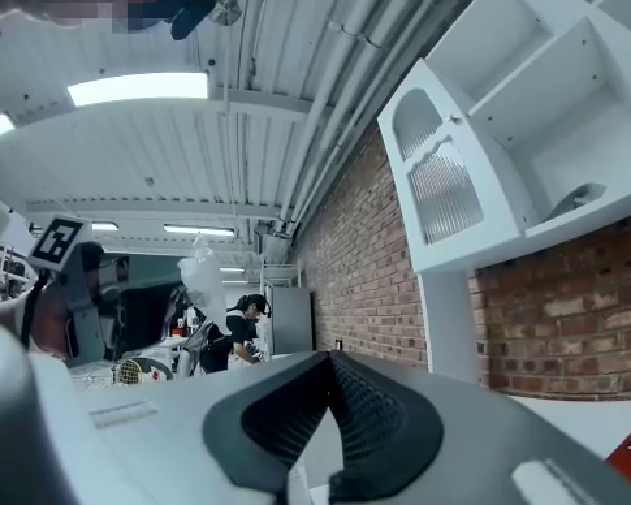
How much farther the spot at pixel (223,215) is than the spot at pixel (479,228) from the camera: 2.57 metres.
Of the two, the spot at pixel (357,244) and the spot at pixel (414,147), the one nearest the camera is the spot at pixel (414,147).
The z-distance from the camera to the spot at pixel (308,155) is 1.74 metres.
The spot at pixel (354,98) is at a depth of 1.16 metres.
